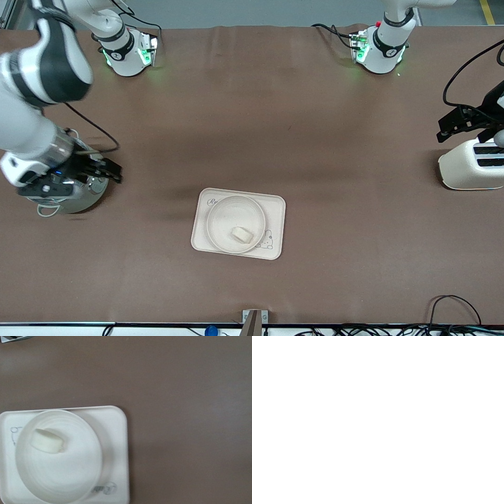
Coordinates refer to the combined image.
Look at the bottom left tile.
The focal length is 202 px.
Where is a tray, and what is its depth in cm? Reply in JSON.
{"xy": [113, 460], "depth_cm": 41.6}
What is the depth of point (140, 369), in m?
0.398
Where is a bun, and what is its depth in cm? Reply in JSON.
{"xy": [48, 441], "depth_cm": 40.3}
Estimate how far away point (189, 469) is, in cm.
39.1
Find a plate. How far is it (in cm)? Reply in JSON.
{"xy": [77, 470], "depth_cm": 43.2}
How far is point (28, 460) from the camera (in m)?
0.451
